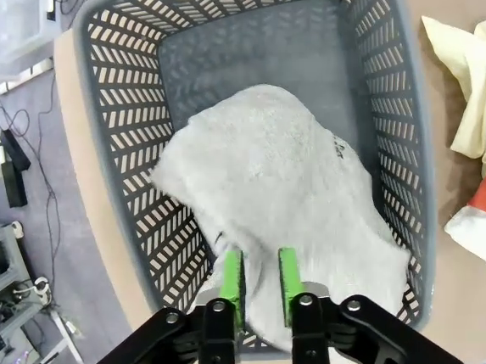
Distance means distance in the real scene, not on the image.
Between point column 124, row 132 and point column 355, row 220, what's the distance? Around 19.3 cm.
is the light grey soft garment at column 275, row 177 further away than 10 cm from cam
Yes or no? Yes.
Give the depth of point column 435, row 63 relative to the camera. Around 25.2 cm.
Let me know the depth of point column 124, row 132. Around 23.0 cm.
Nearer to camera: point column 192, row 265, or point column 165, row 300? Point column 165, row 300.
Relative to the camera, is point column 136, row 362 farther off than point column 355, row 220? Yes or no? No.
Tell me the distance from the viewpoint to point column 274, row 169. Around 23.1 cm.
